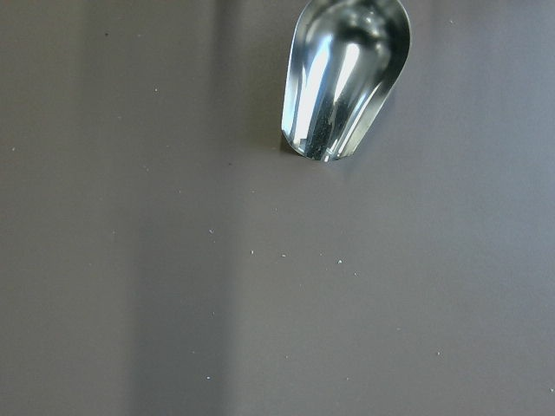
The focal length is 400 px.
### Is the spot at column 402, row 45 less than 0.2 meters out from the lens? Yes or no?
no

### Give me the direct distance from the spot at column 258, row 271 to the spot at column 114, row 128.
0.187 meters

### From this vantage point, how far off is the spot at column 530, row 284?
0.363 meters

